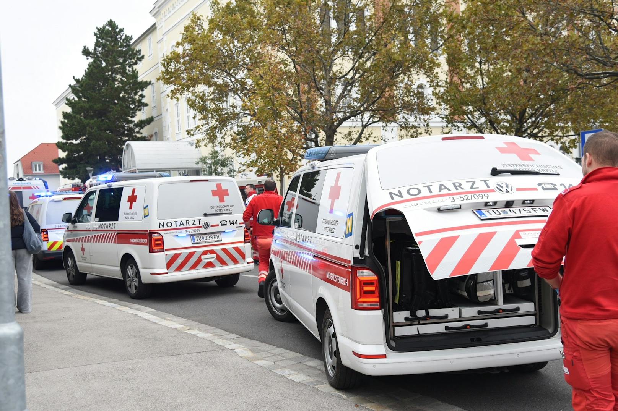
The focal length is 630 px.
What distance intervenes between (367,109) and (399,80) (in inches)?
69.9

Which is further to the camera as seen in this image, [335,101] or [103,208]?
[335,101]

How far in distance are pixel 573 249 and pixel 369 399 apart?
243 centimetres

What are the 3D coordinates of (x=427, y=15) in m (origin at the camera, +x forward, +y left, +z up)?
(25.75, -4.82, 7.72)

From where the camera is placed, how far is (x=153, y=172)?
78.4ft

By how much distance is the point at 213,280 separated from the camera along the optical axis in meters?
13.3

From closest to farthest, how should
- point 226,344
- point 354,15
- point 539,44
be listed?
point 226,344 < point 539,44 < point 354,15

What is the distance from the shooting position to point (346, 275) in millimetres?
4883

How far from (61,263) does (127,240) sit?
8.95 meters

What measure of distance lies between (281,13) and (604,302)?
888 inches

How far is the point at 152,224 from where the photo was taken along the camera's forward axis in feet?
33.7

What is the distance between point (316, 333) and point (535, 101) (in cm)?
1769

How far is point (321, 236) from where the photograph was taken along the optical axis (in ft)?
18.8

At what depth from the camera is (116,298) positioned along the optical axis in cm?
1139

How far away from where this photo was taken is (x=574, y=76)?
17188 millimetres

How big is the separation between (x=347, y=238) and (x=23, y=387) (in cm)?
275

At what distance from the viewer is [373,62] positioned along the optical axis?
2534cm

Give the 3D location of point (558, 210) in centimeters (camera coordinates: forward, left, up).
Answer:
(329, -129, -3)

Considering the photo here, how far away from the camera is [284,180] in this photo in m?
37.6

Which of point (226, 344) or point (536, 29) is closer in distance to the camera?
point (226, 344)

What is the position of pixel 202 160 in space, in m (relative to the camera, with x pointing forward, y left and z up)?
(36.91, 6.17, 2.61)

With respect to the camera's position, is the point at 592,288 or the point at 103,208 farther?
the point at 103,208

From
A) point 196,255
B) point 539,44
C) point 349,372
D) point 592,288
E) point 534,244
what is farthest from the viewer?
point 539,44
